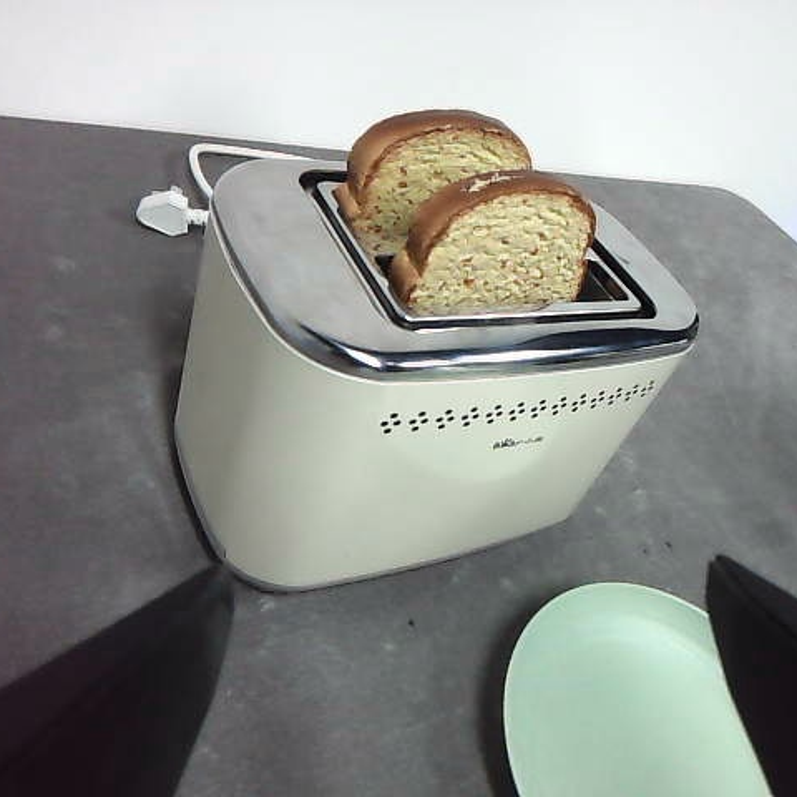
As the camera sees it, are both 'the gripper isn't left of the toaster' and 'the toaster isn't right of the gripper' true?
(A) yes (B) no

A

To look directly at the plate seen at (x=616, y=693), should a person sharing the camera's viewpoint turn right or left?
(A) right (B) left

A

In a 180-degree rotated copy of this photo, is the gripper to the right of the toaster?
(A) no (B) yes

A

